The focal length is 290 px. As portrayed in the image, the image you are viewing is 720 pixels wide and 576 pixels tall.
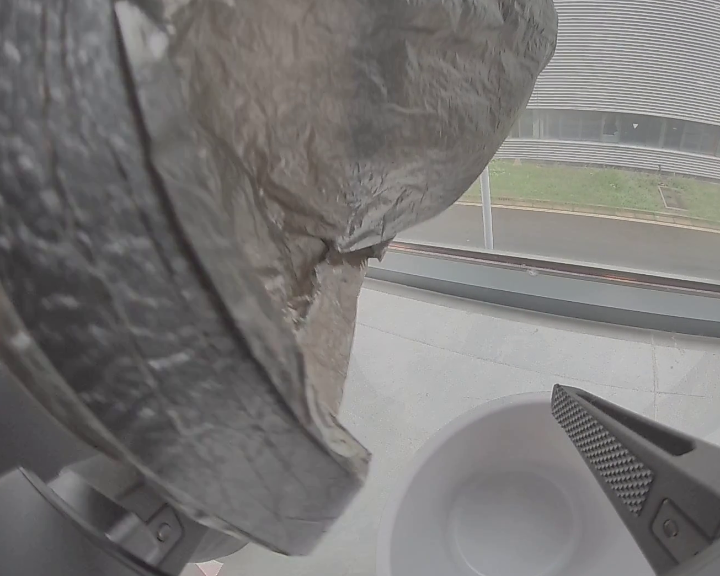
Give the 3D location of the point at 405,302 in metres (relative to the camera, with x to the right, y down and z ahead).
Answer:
(0.097, 0.031, 0.611)

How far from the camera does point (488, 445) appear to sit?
0.237m

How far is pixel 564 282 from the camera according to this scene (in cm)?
44.0

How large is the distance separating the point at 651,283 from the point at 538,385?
0.951ft

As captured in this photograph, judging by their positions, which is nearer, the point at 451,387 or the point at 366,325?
the point at 451,387

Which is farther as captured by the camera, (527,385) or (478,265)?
(478,265)

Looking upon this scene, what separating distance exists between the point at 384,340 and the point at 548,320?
317 millimetres

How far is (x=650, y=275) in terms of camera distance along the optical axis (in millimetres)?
358

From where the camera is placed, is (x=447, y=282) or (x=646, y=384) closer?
(x=646, y=384)

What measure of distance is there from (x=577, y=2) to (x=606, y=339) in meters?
0.531

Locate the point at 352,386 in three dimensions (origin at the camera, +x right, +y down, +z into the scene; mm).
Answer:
(-16, 184, 531)

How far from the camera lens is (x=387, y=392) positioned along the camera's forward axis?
0.497 metres

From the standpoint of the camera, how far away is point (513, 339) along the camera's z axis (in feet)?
1.520

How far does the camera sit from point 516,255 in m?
0.510

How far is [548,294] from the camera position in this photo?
1.447 feet

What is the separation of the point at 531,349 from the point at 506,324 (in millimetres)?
68

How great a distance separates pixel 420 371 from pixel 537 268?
0.295 meters

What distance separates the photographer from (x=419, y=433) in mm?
431

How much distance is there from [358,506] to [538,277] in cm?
49.7

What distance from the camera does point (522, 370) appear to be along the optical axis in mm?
425

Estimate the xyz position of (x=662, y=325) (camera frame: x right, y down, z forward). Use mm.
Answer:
(515, 89, 329)
